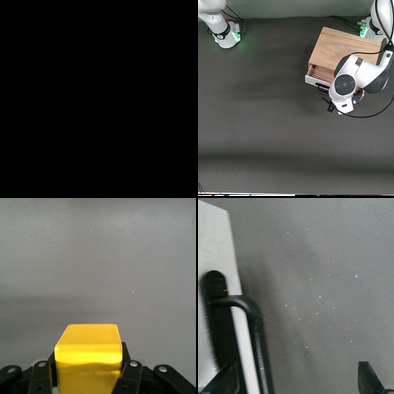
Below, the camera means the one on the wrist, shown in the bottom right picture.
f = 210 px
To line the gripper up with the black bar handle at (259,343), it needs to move 1.2 inches left.
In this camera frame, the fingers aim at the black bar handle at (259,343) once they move up.
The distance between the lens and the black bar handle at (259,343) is 6.5 inches.
